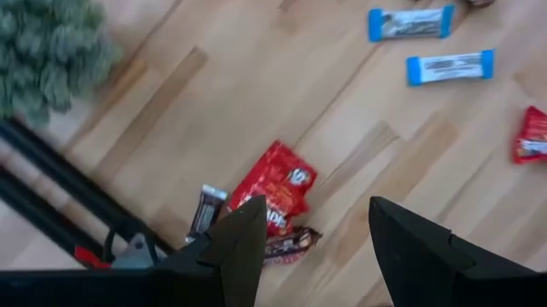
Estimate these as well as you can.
Q: lateral offset of the brown bar seen at (292,243) from the end effector's fingertips. A rough figure will do.
Left 11 mm

Horizontal and vertical move so the jaws point at the black frame rail seen at (45,212)? A rough figure will do.
Left 296 mm, down 118 mm

How far to go forward till I'm level with the brown bar seen at (292,243)? A rough figure will do.
182 mm

Along the gripper's pointing direction, how far is the fingertip plane from the black frame rail seen at (45,212)? A rough figure will do.
196 mm

